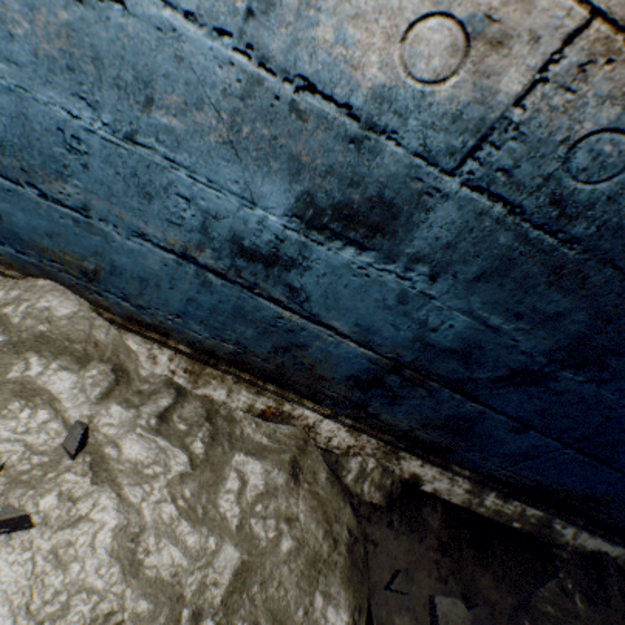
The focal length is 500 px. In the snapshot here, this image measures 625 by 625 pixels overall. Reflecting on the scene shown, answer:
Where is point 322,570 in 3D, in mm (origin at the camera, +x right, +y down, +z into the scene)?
(34, 891, 1641)

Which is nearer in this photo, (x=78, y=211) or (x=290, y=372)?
(x=78, y=211)

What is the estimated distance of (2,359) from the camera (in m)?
1.55

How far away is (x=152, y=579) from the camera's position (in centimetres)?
144

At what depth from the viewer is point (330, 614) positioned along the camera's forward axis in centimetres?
157

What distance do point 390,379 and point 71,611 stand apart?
1161 mm

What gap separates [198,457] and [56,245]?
2.75ft

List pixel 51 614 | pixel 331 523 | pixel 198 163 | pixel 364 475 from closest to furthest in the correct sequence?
pixel 198 163, pixel 51 614, pixel 331 523, pixel 364 475

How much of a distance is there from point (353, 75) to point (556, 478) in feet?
5.62

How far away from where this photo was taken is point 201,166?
3.86ft

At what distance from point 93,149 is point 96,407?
2.83ft

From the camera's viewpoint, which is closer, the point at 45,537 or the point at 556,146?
the point at 556,146

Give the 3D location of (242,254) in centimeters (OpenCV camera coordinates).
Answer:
(-19, -15, 137)

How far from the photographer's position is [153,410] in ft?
5.69

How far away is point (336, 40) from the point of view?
911 mm

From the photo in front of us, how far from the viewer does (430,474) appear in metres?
2.05

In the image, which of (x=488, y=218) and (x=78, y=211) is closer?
(x=488, y=218)

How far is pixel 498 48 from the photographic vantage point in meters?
0.86

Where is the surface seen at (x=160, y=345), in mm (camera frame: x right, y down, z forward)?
(-560, 127, 1799)

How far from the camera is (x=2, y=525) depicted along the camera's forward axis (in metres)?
1.26

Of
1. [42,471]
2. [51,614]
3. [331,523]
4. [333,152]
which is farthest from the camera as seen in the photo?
[331,523]

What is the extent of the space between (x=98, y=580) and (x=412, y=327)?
115 centimetres

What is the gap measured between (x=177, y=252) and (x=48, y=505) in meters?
0.82
